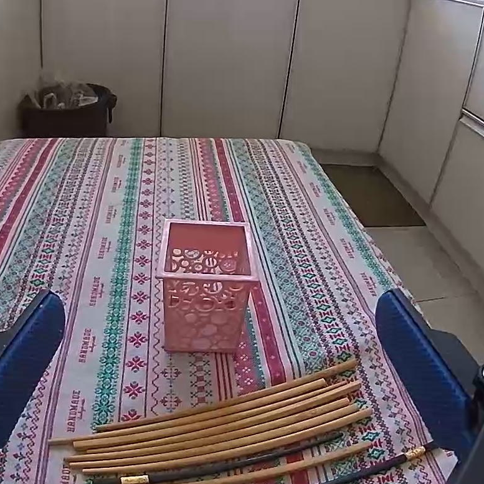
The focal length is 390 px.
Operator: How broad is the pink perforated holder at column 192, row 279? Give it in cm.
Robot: The pink perforated holder at column 192, row 279: about 6.9 centimetres.
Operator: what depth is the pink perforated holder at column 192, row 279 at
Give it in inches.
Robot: Maybe 11.1 inches.
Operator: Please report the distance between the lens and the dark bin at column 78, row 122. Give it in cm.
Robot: About 94.7 centimetres.
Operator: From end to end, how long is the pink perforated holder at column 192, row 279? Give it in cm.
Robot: About 11.9 centimetres.
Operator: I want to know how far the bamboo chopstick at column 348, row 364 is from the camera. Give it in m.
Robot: Looks like 0.324 metres.
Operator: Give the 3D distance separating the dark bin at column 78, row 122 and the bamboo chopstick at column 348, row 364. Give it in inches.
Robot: About 34.1 inches, straight-line.
